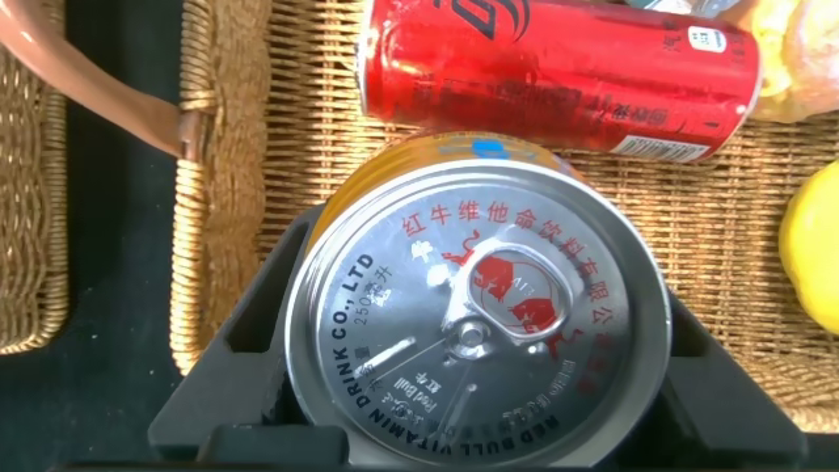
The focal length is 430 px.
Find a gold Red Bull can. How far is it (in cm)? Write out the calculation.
Location: (479, 314)
Opposite edges: (290, 299), (667, 299)
Size in the image = 667 - 290 = 377 px
True size ≈ 6.6 cm
Distance from the camera = focal length * true size / size in the image = 430 * 6.6 / 377 = 7.5 cm
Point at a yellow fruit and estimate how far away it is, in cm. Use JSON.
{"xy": [808, 241], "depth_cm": 18.1}
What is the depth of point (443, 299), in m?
0.075
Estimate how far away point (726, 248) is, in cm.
21.8
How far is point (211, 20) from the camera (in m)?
0.148
